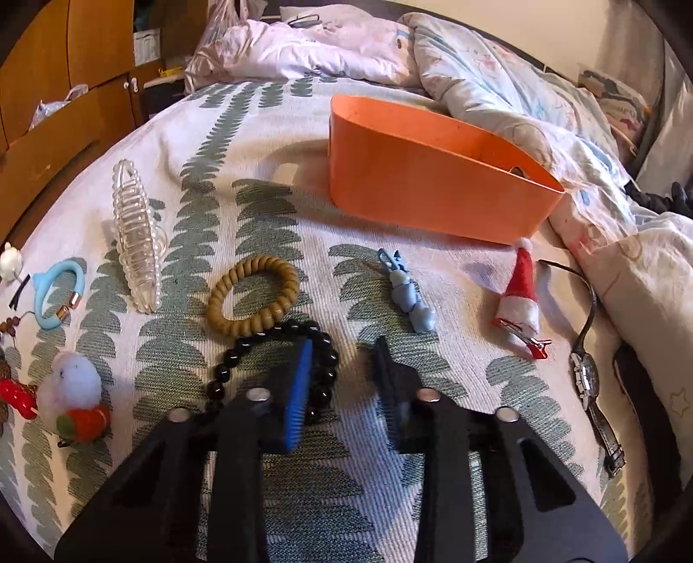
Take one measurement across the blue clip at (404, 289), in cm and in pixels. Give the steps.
Real size ~ 1.5 cm
Edges: (391, 297), (415, 284)
Apparent size = sqrt((415 - 391)**2 + (297 - 284)**2) = 27 px
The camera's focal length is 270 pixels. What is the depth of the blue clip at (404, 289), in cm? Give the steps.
Depth = focal length * real size / apparent size = 270 * 1.5 / 27 = 15.0 cm
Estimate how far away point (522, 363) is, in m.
0.130
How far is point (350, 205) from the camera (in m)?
0.179
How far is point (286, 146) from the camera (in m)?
0.273
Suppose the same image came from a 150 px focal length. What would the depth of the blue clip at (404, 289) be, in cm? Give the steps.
Depth = focal length * real size / apparent size = 150 * 1.5 / 27 = 8.3 cm
